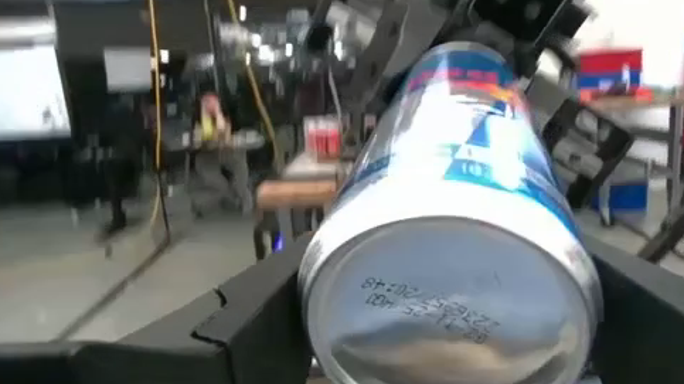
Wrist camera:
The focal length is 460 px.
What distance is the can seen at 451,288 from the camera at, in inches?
Approximately 3 inches

